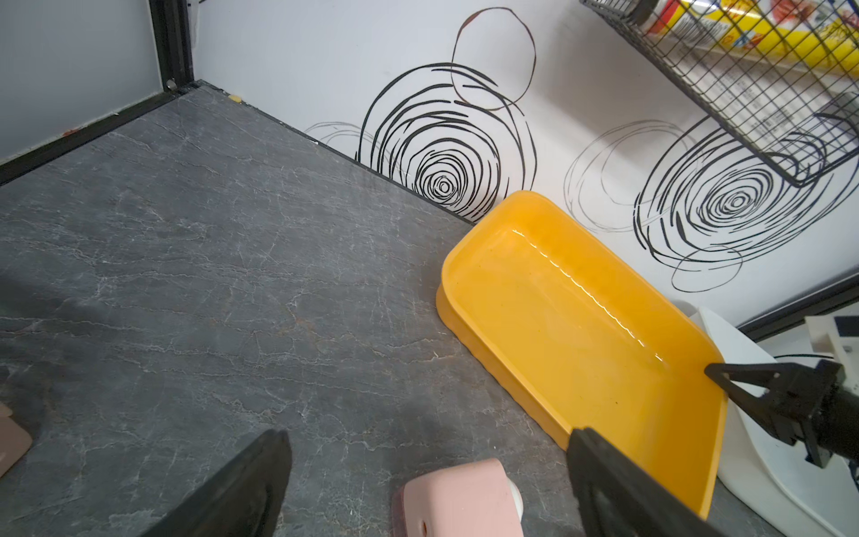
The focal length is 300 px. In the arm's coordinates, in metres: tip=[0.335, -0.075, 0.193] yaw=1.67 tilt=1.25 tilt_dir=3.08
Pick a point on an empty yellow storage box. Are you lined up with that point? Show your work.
Empty yellow storage box: pixel (580, 325)
Going straight down, the gripper lands at: (309, 510)
Gap right in the picture ≈ 0.325 m
Gap up in the picture ≈ 0.217 m
Picture right, in the arm's axes = (cos(yaw), sin(yaw)) = (cos(1.67), sin(1.67)) = (-0.099, 0.995)
Picture up, in the arm's axes = (-sin(yaw), cos(yaw)) = (-0.995, -0.099)
Move = gap right × picture right + gap up × picture up = 0.325 × (-0.099, 0.995) + 0.217 × (-0.995, -0.099) = (-0.248, 0.302) m
Goal = tip + move = (0.335, -0.075) + (-0.248, 0.302) = (0.087, 0.227) m
Distance to move = √((-0.248)² + 0.302²) = 0.391 m
Lined up (within 0.02 m)? 0.391 ≥ 0.02, so no
